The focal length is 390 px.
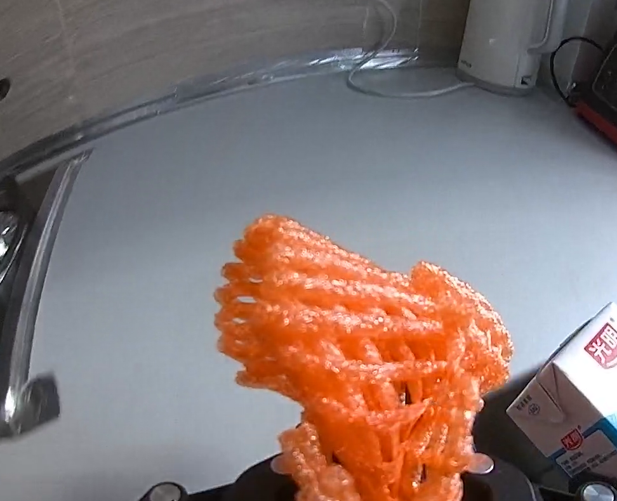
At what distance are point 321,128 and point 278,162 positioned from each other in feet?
0.301

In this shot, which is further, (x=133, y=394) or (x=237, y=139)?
(x=237, y=139)

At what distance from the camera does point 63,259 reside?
0.371 m

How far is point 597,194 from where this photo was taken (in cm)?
36.6

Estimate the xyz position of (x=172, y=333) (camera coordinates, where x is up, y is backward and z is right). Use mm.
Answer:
(-61, -287, -107)

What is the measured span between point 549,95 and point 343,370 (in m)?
0.736

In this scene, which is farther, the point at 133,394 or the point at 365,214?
the point at 365,214

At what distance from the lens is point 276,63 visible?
620 mm

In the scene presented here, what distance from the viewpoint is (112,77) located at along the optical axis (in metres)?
0.542

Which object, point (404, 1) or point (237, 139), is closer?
point (237, 139)

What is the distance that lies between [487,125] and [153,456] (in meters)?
0.536

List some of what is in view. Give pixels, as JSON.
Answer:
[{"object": "orange foam mesh fruit sleeve", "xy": [369, 387]}]

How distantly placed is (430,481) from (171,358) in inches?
9.65

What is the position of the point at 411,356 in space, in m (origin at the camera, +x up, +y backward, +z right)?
(-0.023, -0.080, 0.022)

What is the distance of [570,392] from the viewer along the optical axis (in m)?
0.107

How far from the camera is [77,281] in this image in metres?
0.342

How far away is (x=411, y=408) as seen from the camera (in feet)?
0.233

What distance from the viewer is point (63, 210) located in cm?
44.0
